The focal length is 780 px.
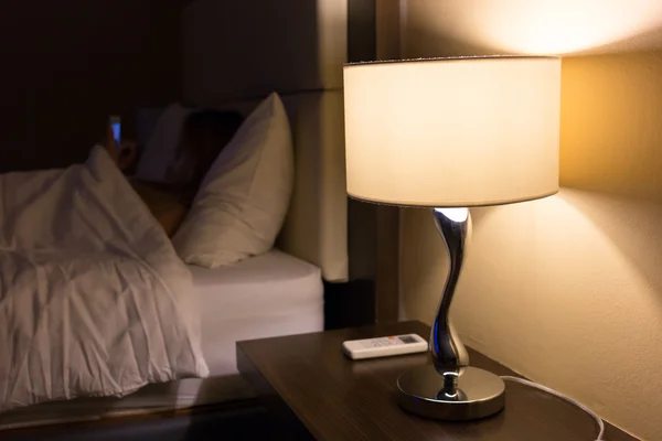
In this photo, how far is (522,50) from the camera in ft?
4.47

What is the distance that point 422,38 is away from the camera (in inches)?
68.0

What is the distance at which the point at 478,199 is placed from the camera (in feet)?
3.64

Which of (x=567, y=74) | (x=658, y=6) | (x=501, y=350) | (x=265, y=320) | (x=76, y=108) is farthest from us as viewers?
(x=76, y=108)

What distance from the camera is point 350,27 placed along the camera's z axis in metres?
1.96

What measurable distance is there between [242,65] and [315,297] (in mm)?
1092

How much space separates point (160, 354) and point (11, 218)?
67cm

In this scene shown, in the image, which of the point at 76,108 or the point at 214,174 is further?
the point at 76,108

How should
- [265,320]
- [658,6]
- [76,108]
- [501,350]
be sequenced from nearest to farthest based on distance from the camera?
[658,6]
[501,350]
[265,320]
[76,108]

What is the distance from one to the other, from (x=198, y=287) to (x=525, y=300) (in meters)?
0.77

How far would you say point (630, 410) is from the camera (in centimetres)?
119

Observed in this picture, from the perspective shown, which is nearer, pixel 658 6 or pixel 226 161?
pixel 658 6

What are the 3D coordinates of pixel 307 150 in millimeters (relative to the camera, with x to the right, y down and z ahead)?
(-63, -186, 2082)

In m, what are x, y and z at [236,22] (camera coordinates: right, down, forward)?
(-0.33, -0.69, 2.75)

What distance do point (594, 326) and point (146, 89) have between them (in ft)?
11.8

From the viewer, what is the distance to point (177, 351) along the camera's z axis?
169 centimetres

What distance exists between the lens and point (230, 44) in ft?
9.38

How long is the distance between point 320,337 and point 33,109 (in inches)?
127

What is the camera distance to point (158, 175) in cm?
292

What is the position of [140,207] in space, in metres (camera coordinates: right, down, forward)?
(-0.49, -0.03, 2.02)

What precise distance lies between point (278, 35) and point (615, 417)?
149cm

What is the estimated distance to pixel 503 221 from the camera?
57.6 inches

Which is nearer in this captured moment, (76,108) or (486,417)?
(486,417)
